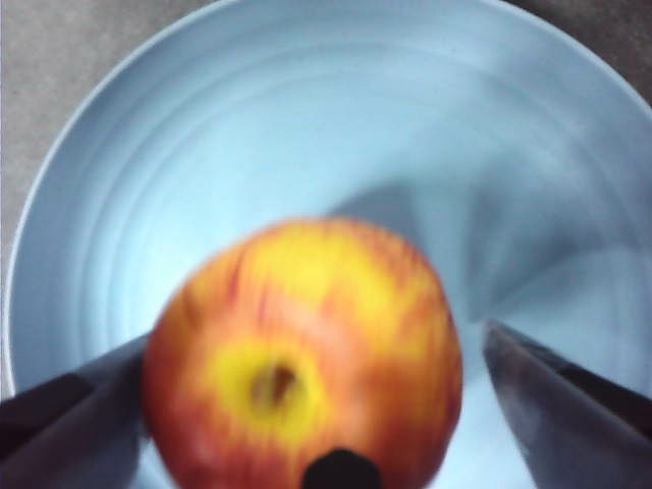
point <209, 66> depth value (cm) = 13.5
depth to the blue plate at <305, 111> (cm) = 14.3
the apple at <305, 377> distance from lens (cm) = 8.2
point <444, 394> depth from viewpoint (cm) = 8.4
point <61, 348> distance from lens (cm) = 14.6
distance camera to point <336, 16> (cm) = 13.0
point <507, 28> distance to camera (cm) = 12.0
